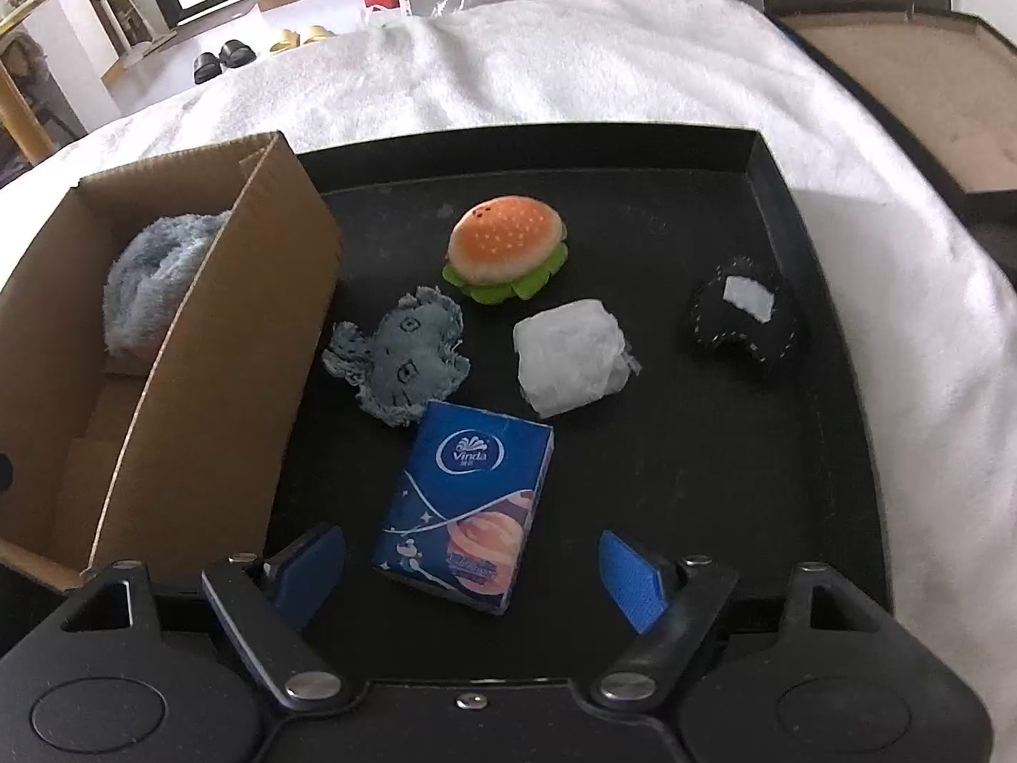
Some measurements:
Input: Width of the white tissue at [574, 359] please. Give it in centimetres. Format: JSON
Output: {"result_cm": 4.1}
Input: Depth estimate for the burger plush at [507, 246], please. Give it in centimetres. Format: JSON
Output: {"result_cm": 21.3}
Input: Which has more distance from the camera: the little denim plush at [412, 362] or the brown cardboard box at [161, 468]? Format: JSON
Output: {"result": "little denim plush"}
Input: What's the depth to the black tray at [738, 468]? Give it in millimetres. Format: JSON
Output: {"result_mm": 179}
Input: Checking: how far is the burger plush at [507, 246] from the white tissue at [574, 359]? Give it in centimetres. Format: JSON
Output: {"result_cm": 6.0}
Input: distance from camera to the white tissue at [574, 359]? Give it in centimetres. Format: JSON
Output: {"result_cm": 18.7}
